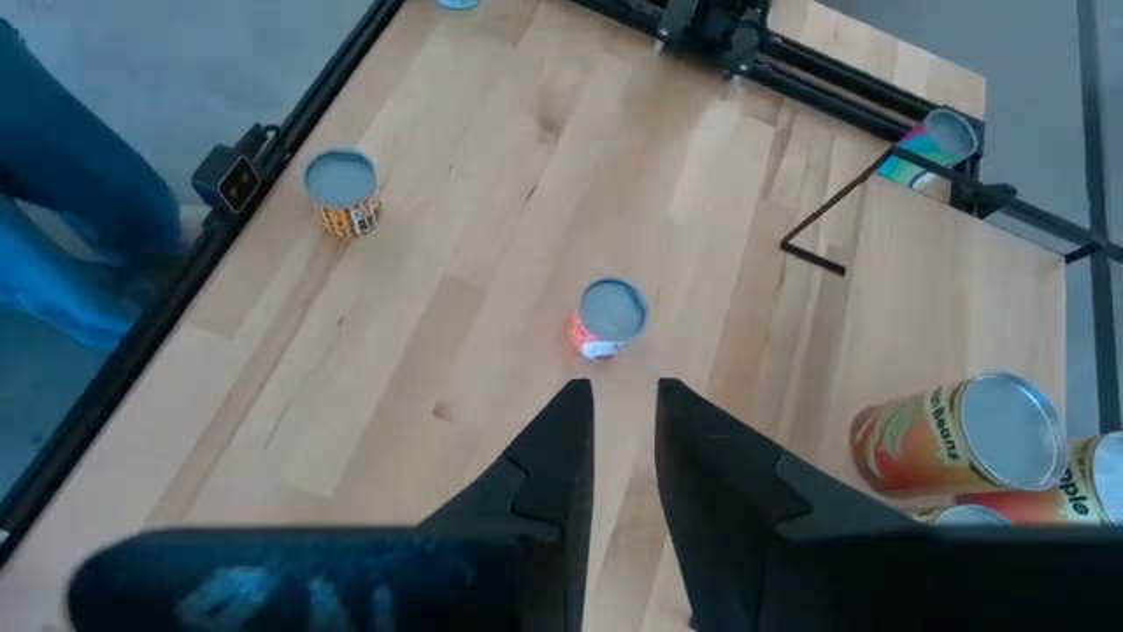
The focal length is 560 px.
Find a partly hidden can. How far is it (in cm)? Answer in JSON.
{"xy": [965, 438], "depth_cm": 31.5}
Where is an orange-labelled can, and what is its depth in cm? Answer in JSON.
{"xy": [1085, 499], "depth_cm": 32.4}
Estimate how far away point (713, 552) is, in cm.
7.5
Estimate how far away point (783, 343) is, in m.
0.60
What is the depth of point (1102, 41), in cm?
251.5
